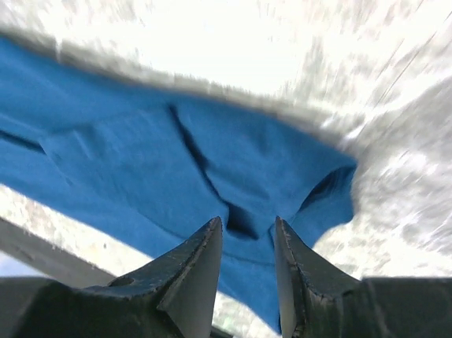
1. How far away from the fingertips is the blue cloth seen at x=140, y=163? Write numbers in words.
fourteen centimetres
